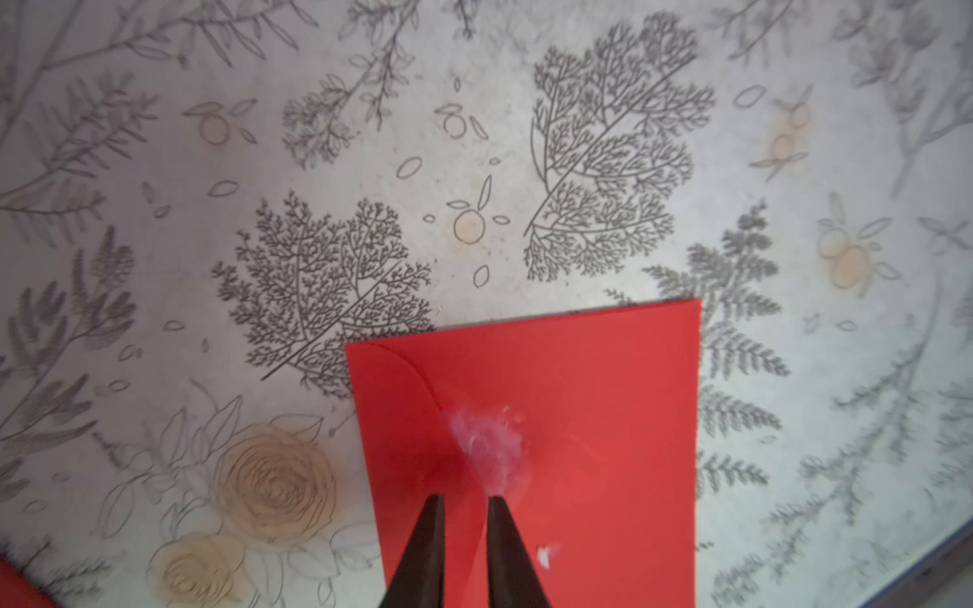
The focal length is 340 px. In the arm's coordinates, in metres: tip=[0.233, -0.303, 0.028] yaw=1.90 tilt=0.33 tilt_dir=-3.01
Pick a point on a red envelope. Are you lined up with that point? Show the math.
Red envelope: pixel (545, 412)
Going straight down, the gripper lands at: (472, 479)
Error right in the picture ≈ 0.023 m
Error up in the picture ≈ 0.020 m
Picture right, in the arm's axes = (cos(yaw), sin(yaw)) = (cos(1.90), sin(1.90)) = (-0.323, 0.946)
Picture up, in the arm's axes = (-sin(yaw), cos(yaw)) = (-0.946, -0.323)
Move = error right × picture right + error up × picture up = 0.023 × (-0.323, 0.946) + 0.020 × (-0.946, -0.323) = (-0.026, 0.015) m
New position = tip + move = (0.233, -0.303) + (-0.026, 0.015) = (0.207, -0.288) m
Distance to move = √((-0.026)² + 0.015²) = 0.030 m
Lined up (within 0.02 m)? 0.030 ≥ 0.02, so no
